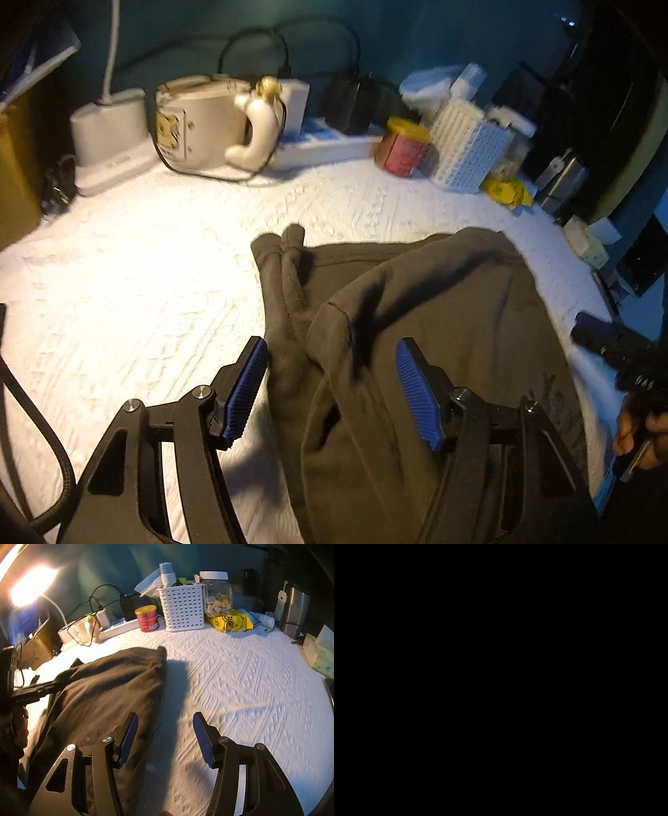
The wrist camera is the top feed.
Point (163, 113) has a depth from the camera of 16cm.
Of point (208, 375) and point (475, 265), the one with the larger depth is point (475, 265).
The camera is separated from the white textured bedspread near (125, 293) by 12cm.
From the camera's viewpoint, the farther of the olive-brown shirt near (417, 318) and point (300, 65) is point (300, 65).
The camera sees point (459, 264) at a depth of 17cm.
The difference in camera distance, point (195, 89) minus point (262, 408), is 5cm.
